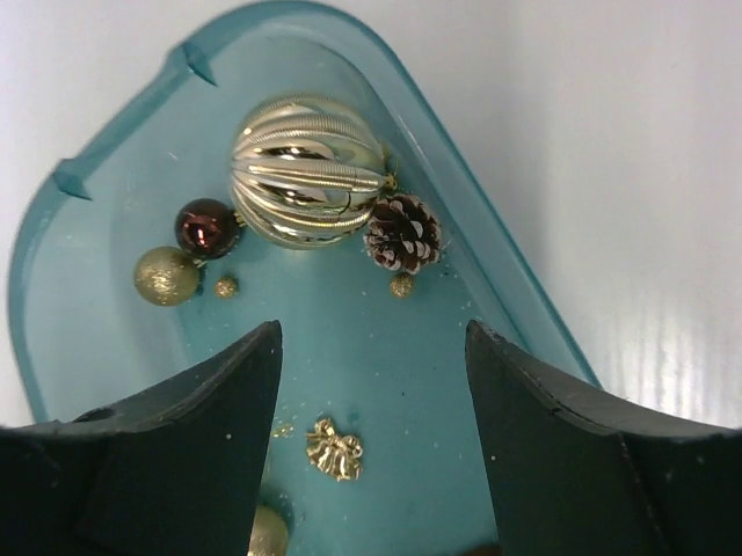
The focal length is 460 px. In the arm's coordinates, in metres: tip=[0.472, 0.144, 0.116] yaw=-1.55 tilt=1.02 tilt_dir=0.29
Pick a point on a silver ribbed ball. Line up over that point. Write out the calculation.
Silver ribbed ball: at (310, 178)
Spot straight below the gripper: (447, 324)
Gap right in the image ≈ -0.041 m
Gap up in the image ≈ 0.064 m
Image right, in the arm's axes = (cos(yaw), sin(yaw)) = (cos(-1.55), sin(-1.55)) = (0.021, -1.000)
Image up, in the arm's axes = (-sin(yaw), cos(yaw)) = (1.000, 0.021)
Move = gap right · image right + gap up · image up = -0.041 · (0.021, -1.000) + 0.064 · (1.000, 0.021) = (0.063, 0.042) m
New position = tip + move = (0.472, 0.144) + (0.063, 0.042) = (0.535, 0.186) m
Distance to move = √(0.063² + 0.042²) = 0.076 m
Lined up to begin with (within 0.02 m)? 0.076 ≥ 0.02, so no
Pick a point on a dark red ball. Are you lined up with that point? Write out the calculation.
Dark red ball: at (206, 228)
Spot straight below the gripper: (447, 324)
Gap right in the image ≈ -0.132 m
Gap up in the image ≈ 0.055 m
Image right, in the arm's axes = (cos(yaw), sin(yaw)) = (cos(-1.55), sin(-1.55)) = (0.021, -1.000)
Image up, in the arm's axes = (-sin(yaw), cos(yaw)) = (1.000, 0.021)
Move = gap right · image right + gap up · image up = -0.132 · (0.021, -1.000) + 0.055 · (1.000, 0.021) = (0.052, 0.133) m
New position = tip + move = (0.472, 0.144) + (0.052, 0.133) = (0.524, 0.277) m
Distance to move = √(0.052² + 0.133²) = 0.143 m
Lined up (within 0.02 m)? 0.143 ≥ 0.02, so no
